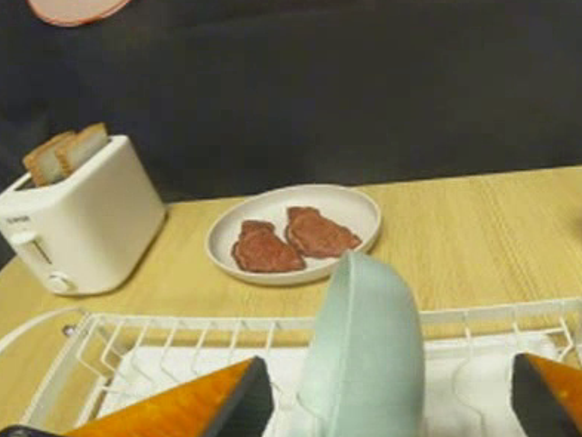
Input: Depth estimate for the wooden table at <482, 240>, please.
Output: 47.7 cm.
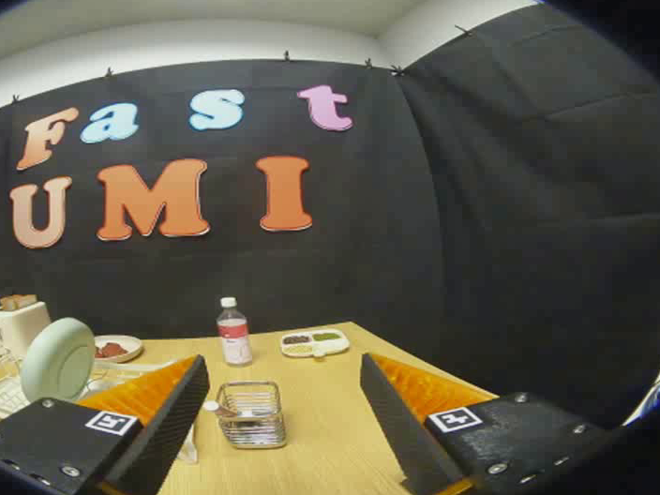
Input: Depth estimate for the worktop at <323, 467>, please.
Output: 28.6 cm.
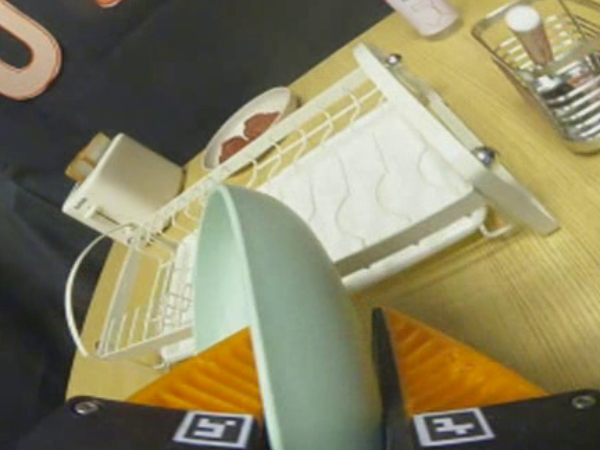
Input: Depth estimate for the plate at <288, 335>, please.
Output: 10.3 cm.
